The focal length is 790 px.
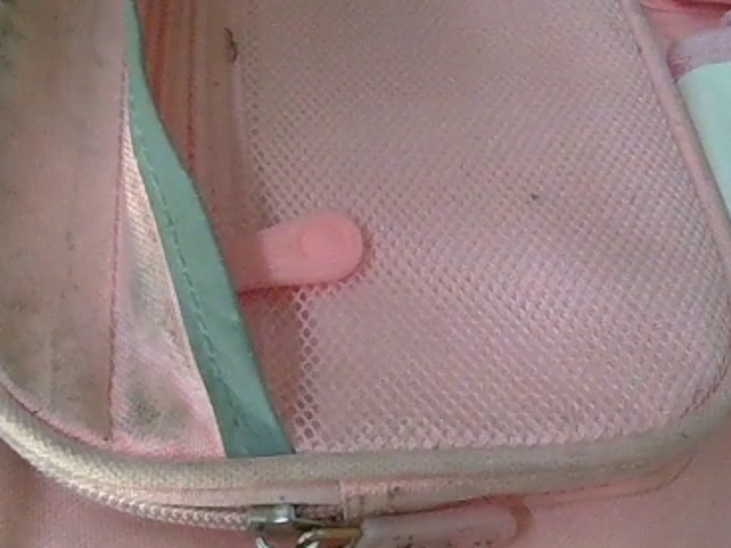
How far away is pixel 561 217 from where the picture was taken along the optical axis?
0.151 metres

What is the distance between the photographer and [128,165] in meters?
0.145

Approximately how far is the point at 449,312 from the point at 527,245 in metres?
0.021

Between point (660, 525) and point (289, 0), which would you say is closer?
point (660, 525)

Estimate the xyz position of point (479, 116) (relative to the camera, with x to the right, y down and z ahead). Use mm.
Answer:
(23, -32, 162)

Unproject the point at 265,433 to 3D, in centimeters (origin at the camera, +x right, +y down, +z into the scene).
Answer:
(-1.5, 2.4, 11.8)

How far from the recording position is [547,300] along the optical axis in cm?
14.1

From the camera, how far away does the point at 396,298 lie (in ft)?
0.457

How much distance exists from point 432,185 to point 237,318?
4.9 cm

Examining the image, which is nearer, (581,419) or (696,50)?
(581,419)

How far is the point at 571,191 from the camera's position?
15.4cm

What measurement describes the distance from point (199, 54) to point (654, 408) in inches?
4.44

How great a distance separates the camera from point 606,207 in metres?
0.153

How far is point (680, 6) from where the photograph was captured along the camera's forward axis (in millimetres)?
202

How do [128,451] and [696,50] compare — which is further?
[696,50]

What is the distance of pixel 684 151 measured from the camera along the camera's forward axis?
164mm

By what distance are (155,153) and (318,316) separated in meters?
0.041

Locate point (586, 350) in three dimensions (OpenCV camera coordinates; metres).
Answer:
(0.039, 0.013, 0.136)

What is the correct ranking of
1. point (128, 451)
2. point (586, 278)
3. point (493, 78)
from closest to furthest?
point (128, 451) → point (586, 278) → point (493, 78)

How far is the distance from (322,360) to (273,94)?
6.0 cm

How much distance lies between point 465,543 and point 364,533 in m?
0.017

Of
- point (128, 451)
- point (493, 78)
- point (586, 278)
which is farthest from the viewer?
point (493, 78)

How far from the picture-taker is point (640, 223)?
0.499ft
